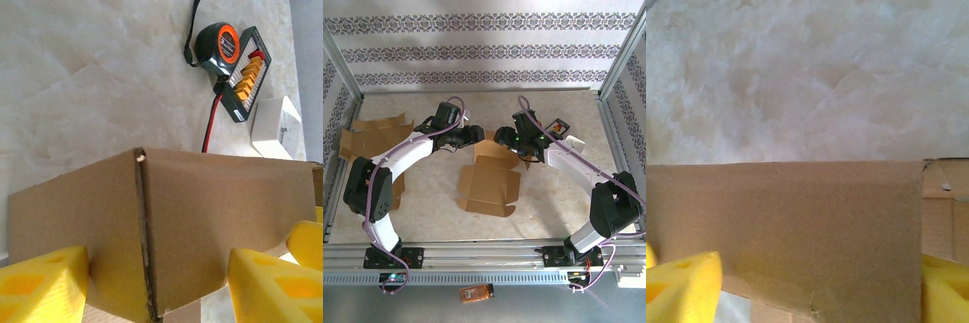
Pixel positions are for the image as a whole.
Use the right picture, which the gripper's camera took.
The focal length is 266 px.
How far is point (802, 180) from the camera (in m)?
0.086
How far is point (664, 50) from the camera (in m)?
0.417
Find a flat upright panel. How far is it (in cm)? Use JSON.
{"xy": [785, 229], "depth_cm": 8.6}
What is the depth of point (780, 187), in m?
0.089
